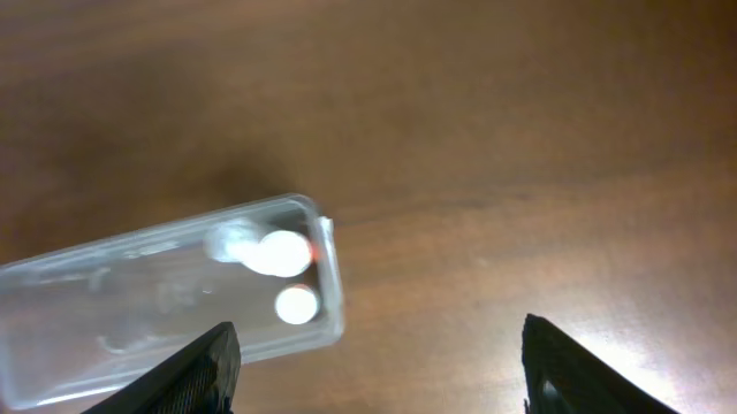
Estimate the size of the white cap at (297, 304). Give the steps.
Actual size: about 3.5 cm
Endpoints: (275, 304), (318, 304)
Size in pixels = 318 - 275 = 43 px
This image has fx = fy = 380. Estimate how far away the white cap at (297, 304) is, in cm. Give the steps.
Depth = focal length * actual size / size in pixels = 380 * 3.5 / 43 = 30.9 cm
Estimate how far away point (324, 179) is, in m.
0.428
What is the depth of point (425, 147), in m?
0.423
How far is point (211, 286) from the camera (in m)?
0.427
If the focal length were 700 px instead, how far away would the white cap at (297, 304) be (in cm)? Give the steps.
Depth = focal length * actual size / size in pixels = 700 * 3.5 / 43 = 57.0 cm
